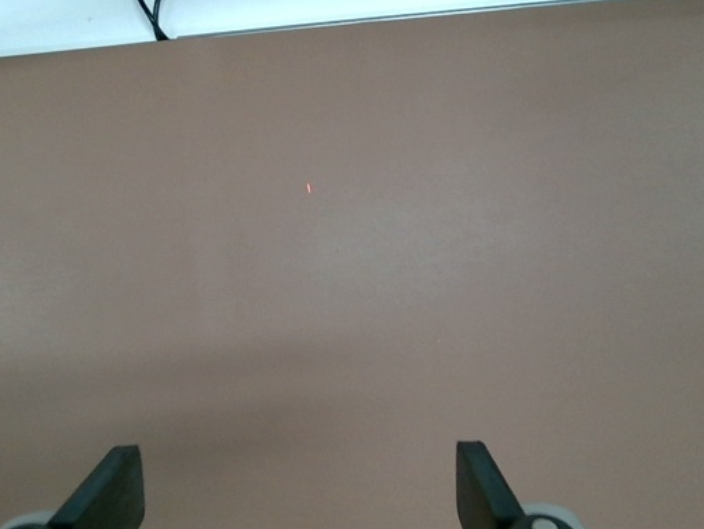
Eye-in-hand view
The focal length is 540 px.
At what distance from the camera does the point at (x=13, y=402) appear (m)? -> About 0.595 m.
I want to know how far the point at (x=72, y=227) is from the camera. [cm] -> I'd estimate 60.6 cm.
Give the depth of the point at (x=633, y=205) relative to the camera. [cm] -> Close to 63.1 cm.
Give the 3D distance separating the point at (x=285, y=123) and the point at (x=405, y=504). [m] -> Straight line: 0.459 m.
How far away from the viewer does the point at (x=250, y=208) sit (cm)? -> The point at (x=250, y=208) sits about 61.5 cm away.
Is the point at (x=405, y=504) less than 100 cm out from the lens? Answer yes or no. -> Yes
